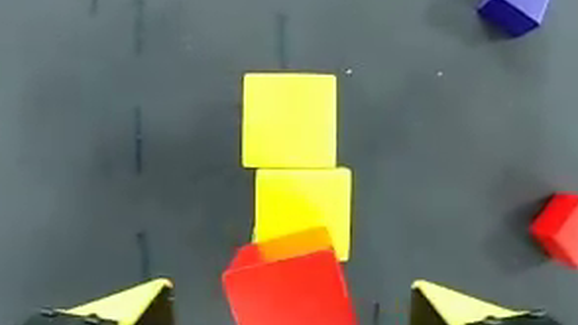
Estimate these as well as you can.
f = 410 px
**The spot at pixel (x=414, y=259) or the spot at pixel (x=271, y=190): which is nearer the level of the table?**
The spot at pixel (x=414, y=259).

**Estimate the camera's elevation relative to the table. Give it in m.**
0.217 m.

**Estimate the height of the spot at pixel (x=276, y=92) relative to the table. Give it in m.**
0.087 m.

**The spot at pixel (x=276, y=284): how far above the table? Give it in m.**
0.116 m.

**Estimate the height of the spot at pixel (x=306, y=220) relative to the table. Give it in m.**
0.087 m.

